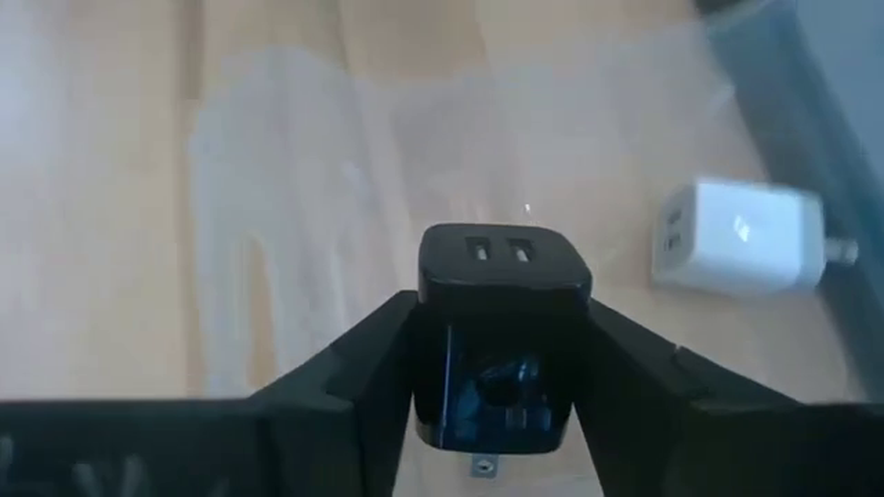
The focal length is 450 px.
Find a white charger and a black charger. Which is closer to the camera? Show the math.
White charger: pixel (747, 238), depth ≈ 13.8 cm
Black charger: pixel (503, 333), depth ≈ 8.4 cm
Comparison: 8.4 < 13.8
Answer: black charger
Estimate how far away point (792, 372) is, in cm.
16.0
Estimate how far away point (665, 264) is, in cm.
16.2
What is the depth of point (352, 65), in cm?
20.3
